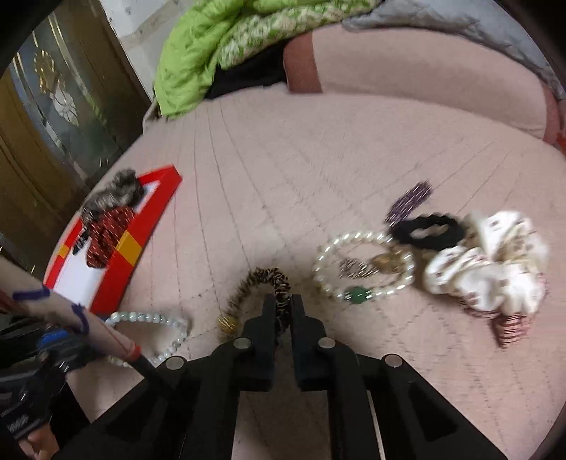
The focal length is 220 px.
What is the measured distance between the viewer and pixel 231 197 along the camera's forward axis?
231 millimetres

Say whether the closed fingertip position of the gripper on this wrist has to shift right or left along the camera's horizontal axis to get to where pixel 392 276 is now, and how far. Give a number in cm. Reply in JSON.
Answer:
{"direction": "right", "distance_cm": 7.8}

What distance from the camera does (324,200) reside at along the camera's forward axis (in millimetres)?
194

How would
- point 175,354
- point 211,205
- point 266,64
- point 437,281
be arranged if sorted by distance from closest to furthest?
point 437,281, point 175,354, point 211,205, point 266,64

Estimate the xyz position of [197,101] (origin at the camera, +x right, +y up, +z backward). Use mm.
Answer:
(-246, 430, -522)

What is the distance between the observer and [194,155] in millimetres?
331

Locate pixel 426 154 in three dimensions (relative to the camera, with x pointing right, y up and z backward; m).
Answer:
(0.175, 0.107, -0.200)

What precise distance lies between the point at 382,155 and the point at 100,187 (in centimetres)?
66.1

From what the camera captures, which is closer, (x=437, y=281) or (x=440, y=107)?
(x=437, y=281)

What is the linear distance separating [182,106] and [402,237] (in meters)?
0.66

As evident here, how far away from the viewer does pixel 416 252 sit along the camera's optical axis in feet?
0.45

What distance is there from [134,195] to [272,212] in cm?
21.6

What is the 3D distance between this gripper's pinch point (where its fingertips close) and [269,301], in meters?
0.02

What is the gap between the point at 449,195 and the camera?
161mm

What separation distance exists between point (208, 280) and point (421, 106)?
0.45 m

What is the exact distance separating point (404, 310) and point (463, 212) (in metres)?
0.12

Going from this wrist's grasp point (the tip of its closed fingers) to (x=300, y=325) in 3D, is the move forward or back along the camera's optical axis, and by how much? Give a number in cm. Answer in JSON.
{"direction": "back", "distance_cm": 4.0}

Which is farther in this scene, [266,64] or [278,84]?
[278,84]

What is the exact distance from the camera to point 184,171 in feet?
0.99

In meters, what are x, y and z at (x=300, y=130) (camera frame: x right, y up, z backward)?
(0.031, 0.168, -0.290)

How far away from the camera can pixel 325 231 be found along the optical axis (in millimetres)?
174

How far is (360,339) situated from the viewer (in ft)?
0.39

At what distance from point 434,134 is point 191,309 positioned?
36.2cm

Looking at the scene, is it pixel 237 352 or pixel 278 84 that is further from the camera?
pixel 278 84

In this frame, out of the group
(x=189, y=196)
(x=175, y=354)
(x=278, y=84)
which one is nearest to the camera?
(x=175, y=354)

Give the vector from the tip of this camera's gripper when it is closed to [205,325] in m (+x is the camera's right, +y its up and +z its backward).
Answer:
(-0.056, -0.024, -0.019)

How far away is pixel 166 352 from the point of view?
0.14m
